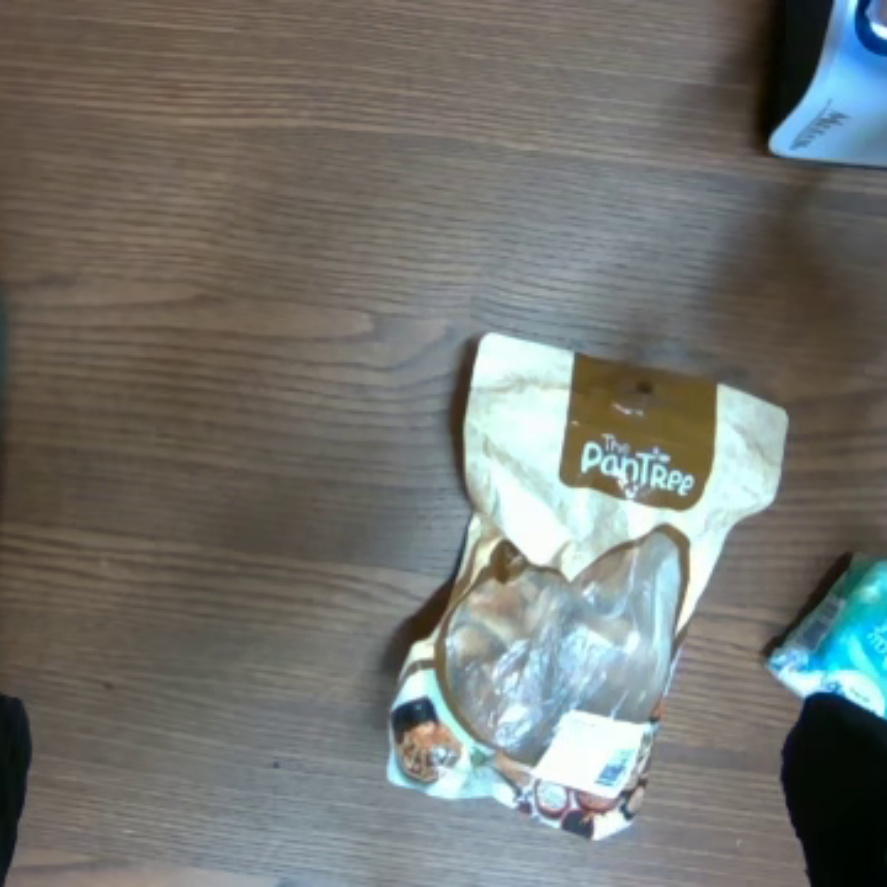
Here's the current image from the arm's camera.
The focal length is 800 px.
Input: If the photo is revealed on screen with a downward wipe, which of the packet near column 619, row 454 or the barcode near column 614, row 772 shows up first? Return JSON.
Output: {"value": "the packet"}
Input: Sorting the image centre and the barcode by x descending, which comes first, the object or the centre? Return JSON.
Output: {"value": "the object"}
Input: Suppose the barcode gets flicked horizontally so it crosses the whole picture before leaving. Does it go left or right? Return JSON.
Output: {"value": "left"}
